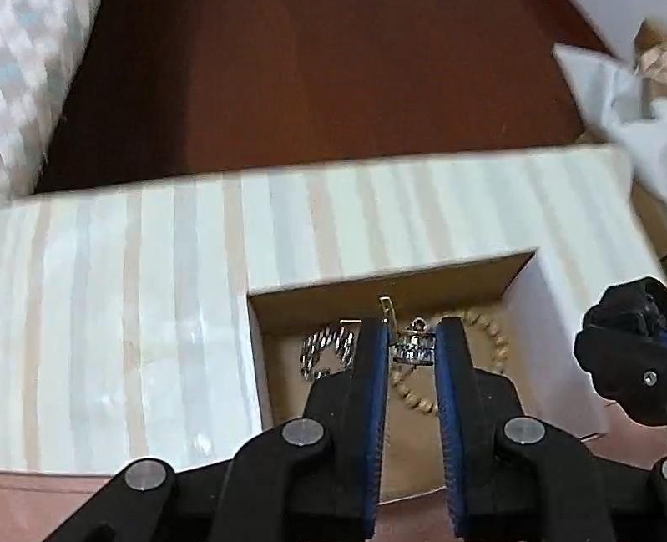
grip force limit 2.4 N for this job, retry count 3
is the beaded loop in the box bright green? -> no, it's tan
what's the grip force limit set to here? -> 2.4 N
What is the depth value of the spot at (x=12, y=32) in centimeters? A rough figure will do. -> 45 centimeters
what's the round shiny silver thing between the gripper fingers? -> It looks like a small piece of metal jewelry, maybe a ring or pendant.
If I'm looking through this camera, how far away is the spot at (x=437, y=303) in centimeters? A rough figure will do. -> 34 centimeters
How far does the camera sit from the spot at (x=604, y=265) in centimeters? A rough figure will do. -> 37 centimeters
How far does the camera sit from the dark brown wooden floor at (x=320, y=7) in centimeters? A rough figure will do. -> 117 centimeters
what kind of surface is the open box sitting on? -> a striped cloth or cover
